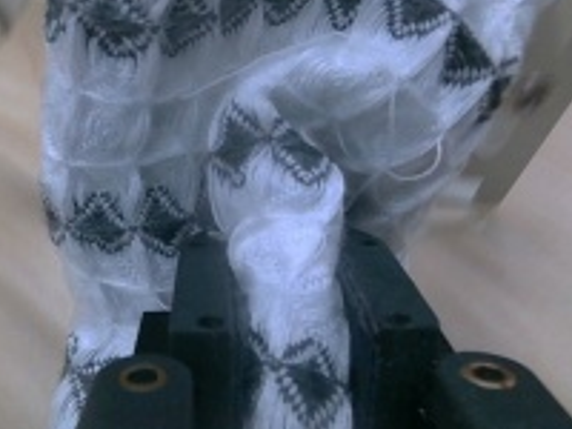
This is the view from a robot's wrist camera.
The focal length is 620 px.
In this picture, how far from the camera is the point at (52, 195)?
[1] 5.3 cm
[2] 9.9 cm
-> [2] 9.9 cm
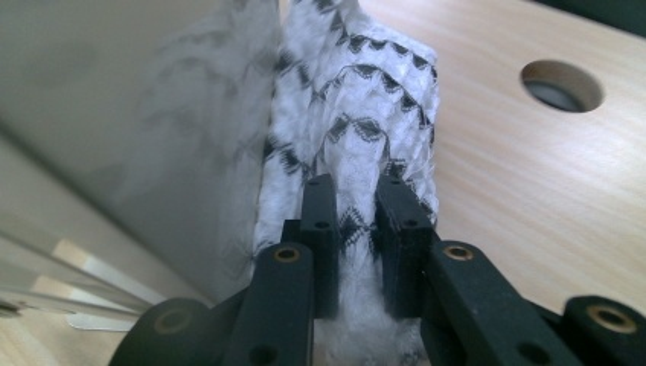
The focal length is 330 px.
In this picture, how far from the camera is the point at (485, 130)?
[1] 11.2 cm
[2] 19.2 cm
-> [2] 19.2 cm
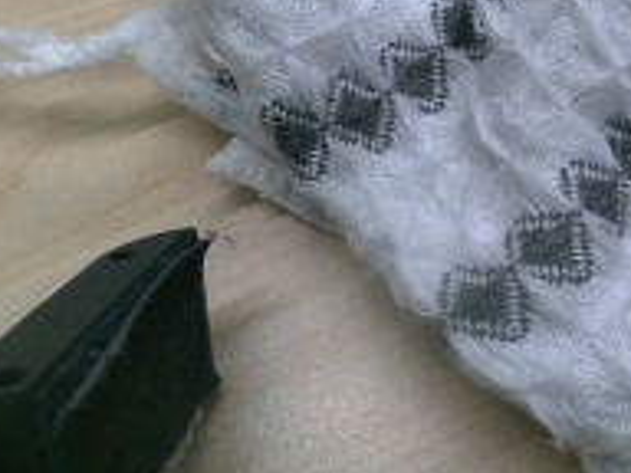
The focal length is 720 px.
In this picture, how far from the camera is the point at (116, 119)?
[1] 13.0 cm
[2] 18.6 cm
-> [1] 13.0 cm
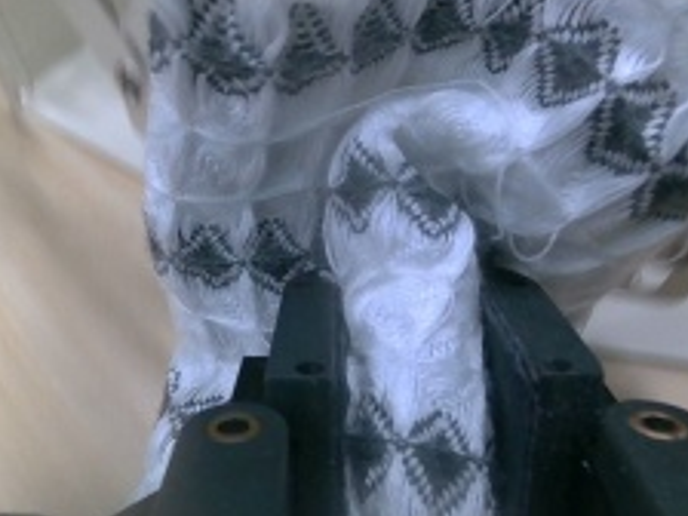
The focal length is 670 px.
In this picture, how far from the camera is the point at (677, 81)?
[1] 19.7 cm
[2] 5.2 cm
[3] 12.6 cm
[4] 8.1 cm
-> [4] 8.1 cm
